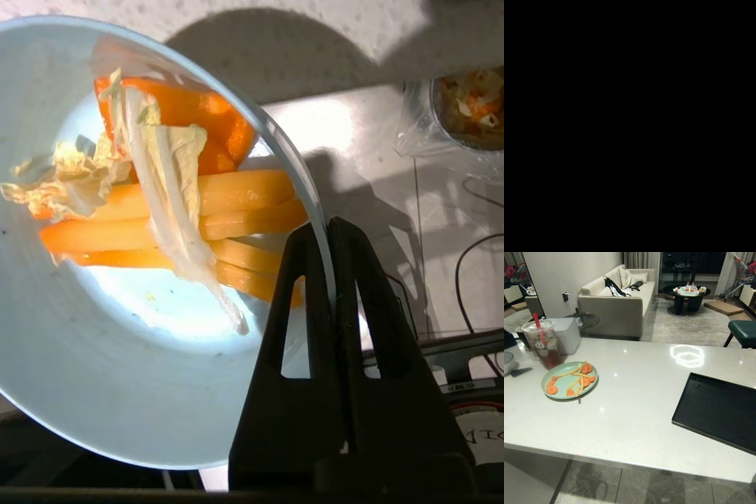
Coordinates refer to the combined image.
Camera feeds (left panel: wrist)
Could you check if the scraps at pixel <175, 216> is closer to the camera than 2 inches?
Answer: No.
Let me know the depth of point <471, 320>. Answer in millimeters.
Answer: Roughly 1046 millimeters.
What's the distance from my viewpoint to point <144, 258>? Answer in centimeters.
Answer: Roughly 14.1 centimeters.
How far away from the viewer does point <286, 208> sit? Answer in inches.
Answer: Roughly 4.8 inches.
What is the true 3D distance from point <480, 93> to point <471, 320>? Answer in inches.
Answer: Roughly 20.6 inches.
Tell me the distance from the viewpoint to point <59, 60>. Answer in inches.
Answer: Roughly 4.6 inches.
